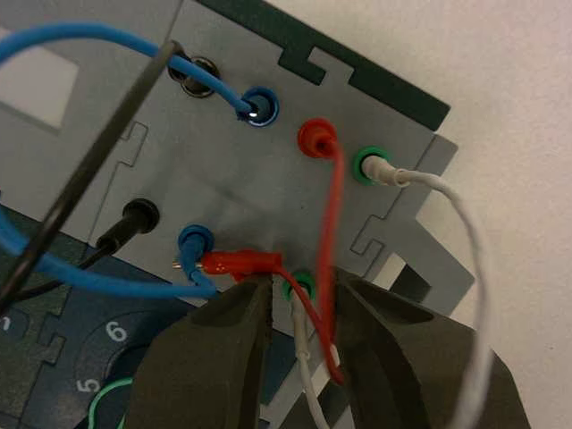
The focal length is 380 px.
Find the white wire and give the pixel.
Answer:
(483, 284)

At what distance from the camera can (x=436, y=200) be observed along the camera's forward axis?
236 mm

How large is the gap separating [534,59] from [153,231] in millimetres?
220

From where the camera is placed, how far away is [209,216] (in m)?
0.145

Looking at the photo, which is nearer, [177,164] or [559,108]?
[177,164]

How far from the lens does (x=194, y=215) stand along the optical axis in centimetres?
14.5

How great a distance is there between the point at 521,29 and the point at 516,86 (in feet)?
0.095

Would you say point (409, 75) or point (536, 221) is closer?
point (409, 75)

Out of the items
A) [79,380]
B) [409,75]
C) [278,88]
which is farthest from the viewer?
[409,75]

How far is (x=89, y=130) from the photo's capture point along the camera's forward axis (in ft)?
0.446

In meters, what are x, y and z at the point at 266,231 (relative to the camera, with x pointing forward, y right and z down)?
(0.147, -0.008, 0.006)

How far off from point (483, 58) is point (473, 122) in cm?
3.5

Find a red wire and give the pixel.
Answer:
[330,223]

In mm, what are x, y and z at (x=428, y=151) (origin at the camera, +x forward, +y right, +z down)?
(140, 52, -23)

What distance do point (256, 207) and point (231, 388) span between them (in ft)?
0.274

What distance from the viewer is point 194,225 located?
0.146 metres

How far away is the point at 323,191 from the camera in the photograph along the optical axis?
5.65 inches

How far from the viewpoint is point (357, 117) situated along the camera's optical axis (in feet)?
0.447

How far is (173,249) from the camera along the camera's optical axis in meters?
0.149
